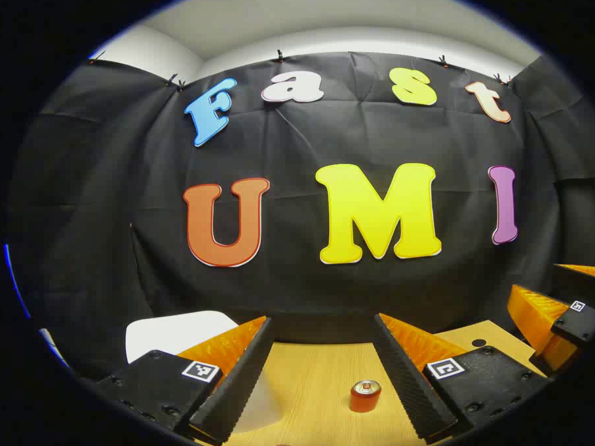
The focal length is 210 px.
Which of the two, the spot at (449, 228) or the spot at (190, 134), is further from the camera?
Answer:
The spot at (190, 134).
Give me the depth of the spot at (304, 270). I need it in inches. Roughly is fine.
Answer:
About 21 inches.
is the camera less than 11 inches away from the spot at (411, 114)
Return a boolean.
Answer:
False
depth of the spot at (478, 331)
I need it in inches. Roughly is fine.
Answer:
About 16 inches.
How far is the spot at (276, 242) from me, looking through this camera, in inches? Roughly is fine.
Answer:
About 22 inches.
